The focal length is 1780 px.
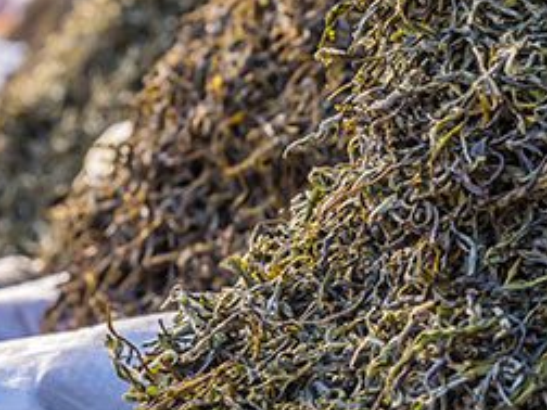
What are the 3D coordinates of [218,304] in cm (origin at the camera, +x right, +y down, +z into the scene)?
(-5, 9, 159)

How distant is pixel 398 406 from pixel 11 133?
221 centimetres

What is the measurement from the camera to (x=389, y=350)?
4.58 ft

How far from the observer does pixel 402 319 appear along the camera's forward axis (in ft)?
4.65

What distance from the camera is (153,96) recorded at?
2.36 meters

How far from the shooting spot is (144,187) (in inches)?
89.6

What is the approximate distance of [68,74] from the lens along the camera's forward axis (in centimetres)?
346

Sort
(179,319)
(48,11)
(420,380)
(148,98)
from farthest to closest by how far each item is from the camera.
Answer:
(48,11) > (148,98) > (179,319) > (420,380)

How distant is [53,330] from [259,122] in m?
0.43

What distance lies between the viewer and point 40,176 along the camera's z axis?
3296mm

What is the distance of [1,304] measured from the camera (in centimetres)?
240

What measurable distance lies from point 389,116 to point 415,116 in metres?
0.02

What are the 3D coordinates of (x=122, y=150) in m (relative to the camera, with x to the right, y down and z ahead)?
(-0.20, -0.07, 2.37)

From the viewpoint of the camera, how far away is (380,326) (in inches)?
56.2

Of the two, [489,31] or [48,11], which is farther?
[48,11]

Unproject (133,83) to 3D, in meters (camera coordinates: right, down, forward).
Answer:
(-0.25, -0.22, 3.22)

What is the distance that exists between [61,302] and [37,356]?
0.40 m

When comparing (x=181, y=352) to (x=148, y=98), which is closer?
(x=181, y=352)

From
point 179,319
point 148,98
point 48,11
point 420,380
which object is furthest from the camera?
point 48,11

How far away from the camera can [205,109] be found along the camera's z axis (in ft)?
7.26

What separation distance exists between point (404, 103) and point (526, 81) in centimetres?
11

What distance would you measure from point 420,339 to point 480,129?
18 centimetres
